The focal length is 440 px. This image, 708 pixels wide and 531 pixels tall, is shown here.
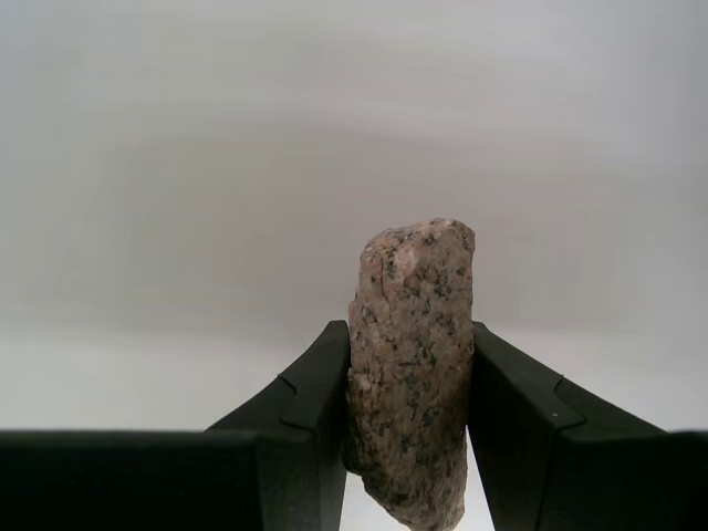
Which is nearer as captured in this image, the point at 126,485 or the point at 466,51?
the point at 126,485

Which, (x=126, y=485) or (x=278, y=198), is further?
(x=278, y=198)

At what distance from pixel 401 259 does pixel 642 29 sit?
169 millimetres

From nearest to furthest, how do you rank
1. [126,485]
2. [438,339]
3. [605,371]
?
[126,485] → [438,339] → [605,371]

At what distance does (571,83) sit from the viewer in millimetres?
169

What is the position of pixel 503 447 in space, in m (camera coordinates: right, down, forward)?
(0.024, 0.031, 0.074)

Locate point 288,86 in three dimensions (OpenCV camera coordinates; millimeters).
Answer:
(-29, -72, 169)

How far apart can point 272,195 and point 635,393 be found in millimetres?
154

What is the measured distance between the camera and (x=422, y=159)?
0.17 metres

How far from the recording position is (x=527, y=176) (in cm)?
16.5

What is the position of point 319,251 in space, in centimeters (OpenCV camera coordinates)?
(-1.6, -0.7, 16.2)

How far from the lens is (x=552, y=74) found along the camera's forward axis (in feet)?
0.56

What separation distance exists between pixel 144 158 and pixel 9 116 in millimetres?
56

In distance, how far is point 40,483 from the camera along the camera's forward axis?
35 mm

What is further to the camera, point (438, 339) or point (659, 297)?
point (659, 297)

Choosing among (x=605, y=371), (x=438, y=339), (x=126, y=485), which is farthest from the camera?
(x=605, y=371)

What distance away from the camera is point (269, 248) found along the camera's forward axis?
16.2cm

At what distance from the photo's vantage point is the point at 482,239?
16.3 centimetres

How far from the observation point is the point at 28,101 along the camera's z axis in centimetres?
16.7

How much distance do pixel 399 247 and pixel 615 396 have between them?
0.12m

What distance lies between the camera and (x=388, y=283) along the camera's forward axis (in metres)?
0.08

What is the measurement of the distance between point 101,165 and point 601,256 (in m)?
0.19

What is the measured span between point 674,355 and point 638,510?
145 millimetres
